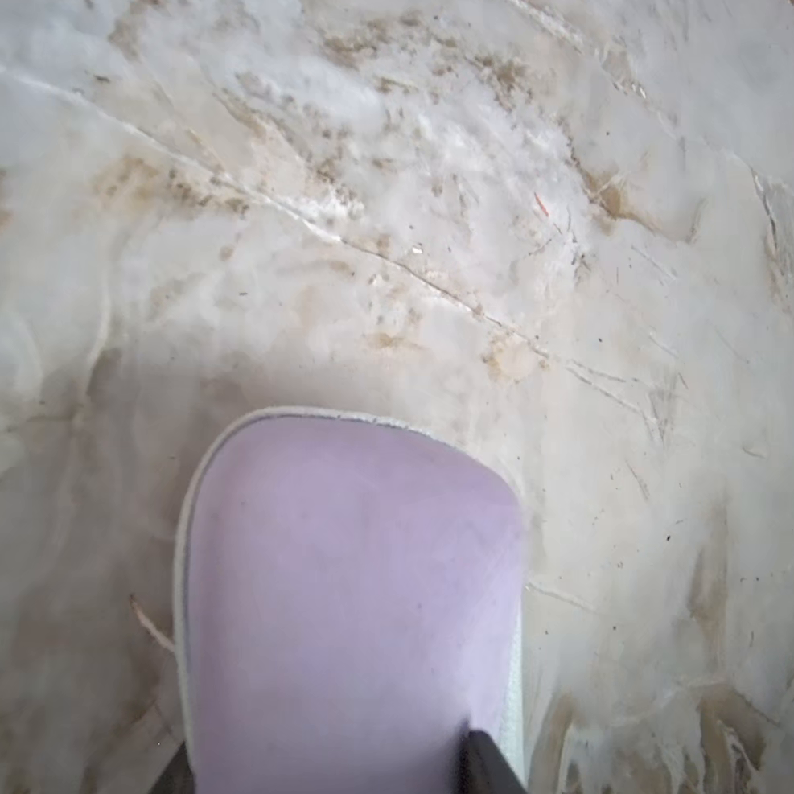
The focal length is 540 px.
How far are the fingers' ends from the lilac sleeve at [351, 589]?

It measures 0.034 m.

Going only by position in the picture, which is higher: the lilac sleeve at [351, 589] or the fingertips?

In the picture, the lilac sleeve at [351, 589] appears higher than the fingertips.

